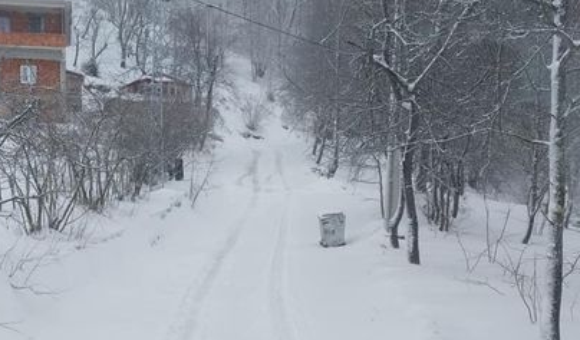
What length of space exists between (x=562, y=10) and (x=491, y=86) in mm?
6696

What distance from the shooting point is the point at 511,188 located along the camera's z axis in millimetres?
28949

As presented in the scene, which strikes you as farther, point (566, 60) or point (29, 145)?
point (29, 145)

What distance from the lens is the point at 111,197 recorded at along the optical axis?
2201 centimetres

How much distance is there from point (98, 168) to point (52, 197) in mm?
1212

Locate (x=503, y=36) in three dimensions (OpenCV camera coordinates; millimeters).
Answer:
(2689, -1692, 10048)

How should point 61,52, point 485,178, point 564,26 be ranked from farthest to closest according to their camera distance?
point 61,52, point 485,178, point 564,26

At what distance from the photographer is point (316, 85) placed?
39925 millimetres

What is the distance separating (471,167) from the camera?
22813mm

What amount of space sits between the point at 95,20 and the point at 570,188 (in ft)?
188

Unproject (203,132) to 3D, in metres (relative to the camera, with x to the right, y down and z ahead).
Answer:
(-4.88, -2.10, 43.54)

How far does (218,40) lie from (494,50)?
51695mm

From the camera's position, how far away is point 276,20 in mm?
73381

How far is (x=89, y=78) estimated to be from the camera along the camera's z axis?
50.1m

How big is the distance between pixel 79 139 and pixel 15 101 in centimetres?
485

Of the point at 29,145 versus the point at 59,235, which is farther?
the point at 59,235

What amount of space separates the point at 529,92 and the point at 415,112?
2.48m

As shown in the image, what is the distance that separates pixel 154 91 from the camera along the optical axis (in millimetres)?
29081

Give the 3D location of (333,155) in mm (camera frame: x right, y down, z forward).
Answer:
(2369, -788, 42764)

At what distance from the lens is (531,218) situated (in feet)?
64.4

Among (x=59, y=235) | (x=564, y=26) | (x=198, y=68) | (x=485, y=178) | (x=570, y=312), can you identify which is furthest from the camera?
(x=198, y=68)

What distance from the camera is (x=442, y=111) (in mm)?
15643

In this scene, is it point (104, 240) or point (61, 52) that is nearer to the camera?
point (104, 240)
